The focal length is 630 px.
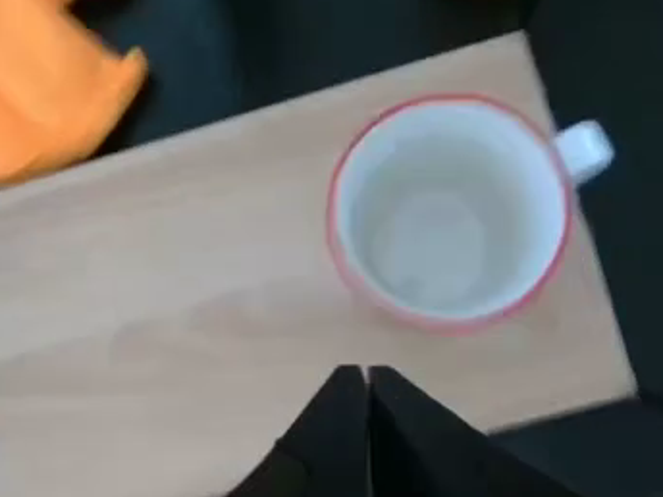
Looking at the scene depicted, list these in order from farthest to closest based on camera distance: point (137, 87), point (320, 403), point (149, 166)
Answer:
1. point (137, 87)
2. point (149, 166)
3. point (320, 403)

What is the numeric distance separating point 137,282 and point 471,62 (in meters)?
0.217

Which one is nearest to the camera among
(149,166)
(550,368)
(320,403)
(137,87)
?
(320,403)

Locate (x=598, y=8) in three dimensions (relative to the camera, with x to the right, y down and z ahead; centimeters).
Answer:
(16.1, -14.5, 39.2)

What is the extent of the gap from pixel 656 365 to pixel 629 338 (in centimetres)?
2.1

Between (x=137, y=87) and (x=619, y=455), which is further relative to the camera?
(x=137, y=87)

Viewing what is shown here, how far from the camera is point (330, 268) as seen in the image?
0.334 metres

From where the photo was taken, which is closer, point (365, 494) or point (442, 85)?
point (365, 494)

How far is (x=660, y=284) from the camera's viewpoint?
364 millimetres

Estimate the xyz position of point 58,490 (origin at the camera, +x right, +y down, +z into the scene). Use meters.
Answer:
(-0.149, 0.132, 0.326)

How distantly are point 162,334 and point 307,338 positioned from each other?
0.261ft

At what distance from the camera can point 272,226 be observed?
0.340m

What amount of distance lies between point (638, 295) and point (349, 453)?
1.119 ft

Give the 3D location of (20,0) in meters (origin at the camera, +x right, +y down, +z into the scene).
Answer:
(-0.189, -0.149, 0.378)

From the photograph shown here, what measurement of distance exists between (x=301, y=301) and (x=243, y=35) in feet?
0.610

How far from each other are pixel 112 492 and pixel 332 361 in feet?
0.456

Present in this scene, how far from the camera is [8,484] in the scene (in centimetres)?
32.9

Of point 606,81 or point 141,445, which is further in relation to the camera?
point 606,81

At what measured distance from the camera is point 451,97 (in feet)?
1.124

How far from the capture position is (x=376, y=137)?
0.235 metres

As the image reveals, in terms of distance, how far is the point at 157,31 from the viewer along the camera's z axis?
41.3 cm

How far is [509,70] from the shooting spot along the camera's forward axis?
1.123 feet

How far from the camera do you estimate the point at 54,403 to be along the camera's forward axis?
1.096 ft
